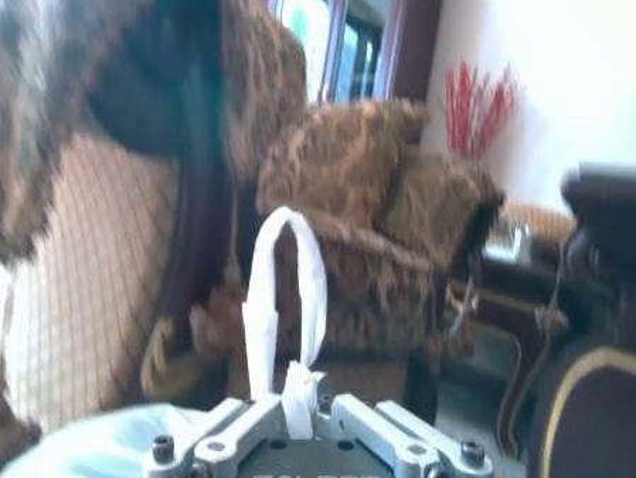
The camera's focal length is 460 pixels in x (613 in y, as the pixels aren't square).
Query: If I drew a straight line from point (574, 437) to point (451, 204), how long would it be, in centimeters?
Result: 83.6 cm
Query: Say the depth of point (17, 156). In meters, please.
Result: 0.427 m
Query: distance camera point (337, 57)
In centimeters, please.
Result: 284.8 cm
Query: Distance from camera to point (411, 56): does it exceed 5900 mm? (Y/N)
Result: N
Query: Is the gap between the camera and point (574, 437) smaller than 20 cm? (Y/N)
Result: N
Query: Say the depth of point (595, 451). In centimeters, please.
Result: 38.5 cm
